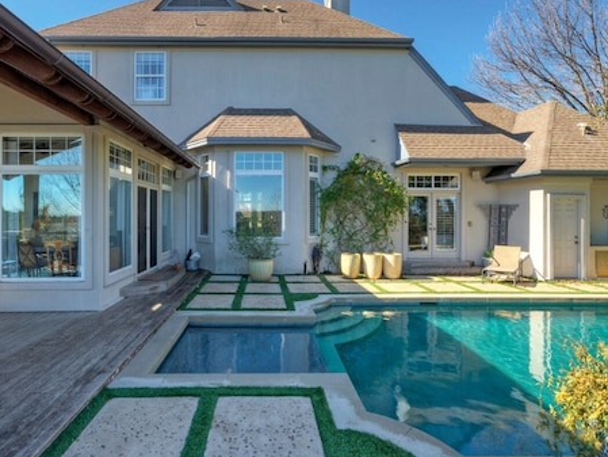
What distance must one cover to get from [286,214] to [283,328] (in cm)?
471

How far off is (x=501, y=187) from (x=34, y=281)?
1325cm

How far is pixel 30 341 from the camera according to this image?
486 centimetres

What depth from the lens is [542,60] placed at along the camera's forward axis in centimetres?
1968

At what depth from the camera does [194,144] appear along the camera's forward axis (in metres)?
10.8

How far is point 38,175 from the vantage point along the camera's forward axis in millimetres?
6259

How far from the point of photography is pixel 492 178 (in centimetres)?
1273

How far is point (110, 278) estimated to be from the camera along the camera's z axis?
268 inches

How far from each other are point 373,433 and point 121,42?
515 inches

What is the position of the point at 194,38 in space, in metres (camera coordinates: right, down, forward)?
(-3.58, -6.14, 11.83)

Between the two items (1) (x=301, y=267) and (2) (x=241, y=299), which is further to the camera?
(1) (x=301, y=267)

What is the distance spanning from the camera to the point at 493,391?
5.01m

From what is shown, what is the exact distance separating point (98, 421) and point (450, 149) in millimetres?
11690

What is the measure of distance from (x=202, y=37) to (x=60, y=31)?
185 inches

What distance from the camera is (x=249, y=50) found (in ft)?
40.2

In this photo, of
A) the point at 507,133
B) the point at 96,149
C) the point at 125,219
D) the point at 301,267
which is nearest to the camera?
the point at 96,149

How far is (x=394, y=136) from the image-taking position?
1282 cm

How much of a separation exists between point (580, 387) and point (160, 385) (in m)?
3.54

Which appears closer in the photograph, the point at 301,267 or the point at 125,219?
the point at 125,219

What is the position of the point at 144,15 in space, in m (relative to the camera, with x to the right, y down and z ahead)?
(-5.68, -7.54, 12.74)

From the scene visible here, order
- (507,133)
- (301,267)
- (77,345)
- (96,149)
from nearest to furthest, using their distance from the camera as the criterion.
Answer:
(77,345) → (96,149) → (301,267) → (507,133)

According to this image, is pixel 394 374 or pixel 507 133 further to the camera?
pixel 507 133

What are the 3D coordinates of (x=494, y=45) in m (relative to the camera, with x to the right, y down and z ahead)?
(9.75, -9.49, 20.57)
